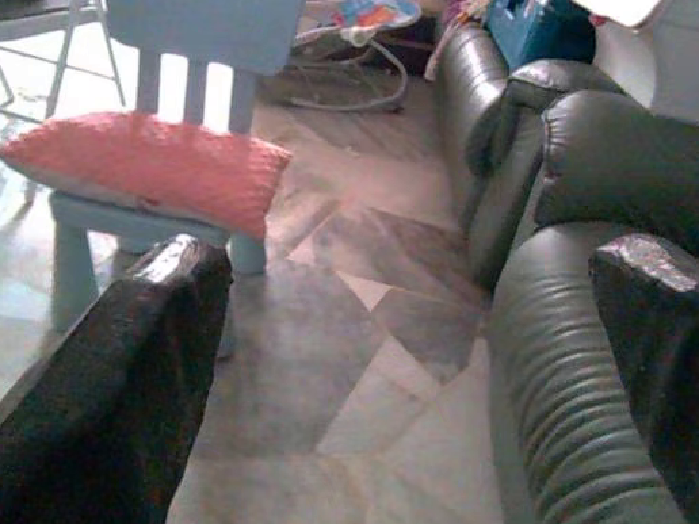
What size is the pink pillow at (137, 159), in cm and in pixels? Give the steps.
Actual size ≈ 40.6 cm
Edges: (27, 134), (274, 192)
Apparent size = √((274 − 27)² + (192 − 134)²) = 254 px
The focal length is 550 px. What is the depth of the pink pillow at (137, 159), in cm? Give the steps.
Distance = focal length × actual size ÷ apparent size = 550 × 40.6 ÷ 254 = 87.9 cm
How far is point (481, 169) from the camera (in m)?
1.257
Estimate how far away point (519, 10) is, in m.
1.312
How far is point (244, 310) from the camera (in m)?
1.127
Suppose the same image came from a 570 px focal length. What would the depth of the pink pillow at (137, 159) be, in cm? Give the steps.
Distance = focal length × actual size ÷ apparent size = 570 × 40.6 ÷ 254 = 91.1 cm
